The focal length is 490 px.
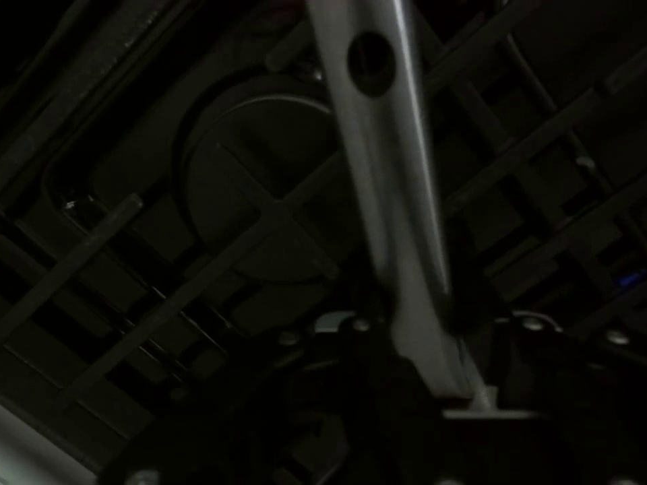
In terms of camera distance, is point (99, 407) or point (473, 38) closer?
point (473, 38)

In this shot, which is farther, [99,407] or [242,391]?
[99,407]

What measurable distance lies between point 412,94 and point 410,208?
31mm

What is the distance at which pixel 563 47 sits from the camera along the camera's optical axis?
0.793ft

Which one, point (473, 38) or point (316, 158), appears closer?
point (473, 38)

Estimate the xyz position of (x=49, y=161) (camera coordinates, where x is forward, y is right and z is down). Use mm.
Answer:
(278, -153, -45)

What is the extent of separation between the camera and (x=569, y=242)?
0.797 feet

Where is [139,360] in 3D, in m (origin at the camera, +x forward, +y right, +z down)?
(0.330, -0.122, 0.079)

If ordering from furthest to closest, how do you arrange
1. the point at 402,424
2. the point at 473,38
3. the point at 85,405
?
1. the point at 85,405
2. the point at 473,38
3. the point at 402,424

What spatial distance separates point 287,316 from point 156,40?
17.4cm

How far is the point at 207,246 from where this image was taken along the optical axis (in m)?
0.291

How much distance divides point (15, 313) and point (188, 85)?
0.153 m

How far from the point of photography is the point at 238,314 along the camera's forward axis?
317 millimetres

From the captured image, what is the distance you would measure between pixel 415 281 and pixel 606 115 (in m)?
0.174

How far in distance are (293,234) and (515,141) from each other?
0.370ft

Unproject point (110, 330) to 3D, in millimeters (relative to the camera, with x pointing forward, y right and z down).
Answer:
(316, -135, 56)

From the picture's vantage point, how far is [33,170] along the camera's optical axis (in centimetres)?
27.9

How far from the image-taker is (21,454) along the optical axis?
0.356 m

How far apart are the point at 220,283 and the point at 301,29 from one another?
0.538ft

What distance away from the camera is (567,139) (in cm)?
25.8

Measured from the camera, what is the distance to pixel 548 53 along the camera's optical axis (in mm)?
243

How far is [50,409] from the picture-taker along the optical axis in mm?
290

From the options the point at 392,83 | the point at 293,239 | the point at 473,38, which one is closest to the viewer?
the point at 392,83
